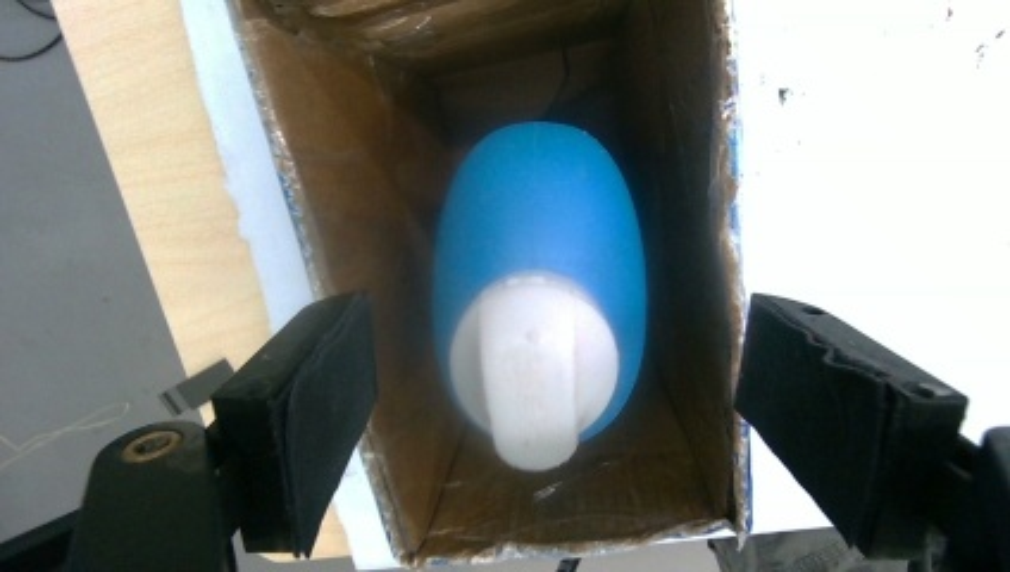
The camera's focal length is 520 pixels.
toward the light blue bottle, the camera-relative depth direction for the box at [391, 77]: closer
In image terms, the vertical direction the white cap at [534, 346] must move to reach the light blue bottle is up.
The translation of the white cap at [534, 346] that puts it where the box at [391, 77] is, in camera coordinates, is 48 mm left, 90 mm up and 104 mm forward.
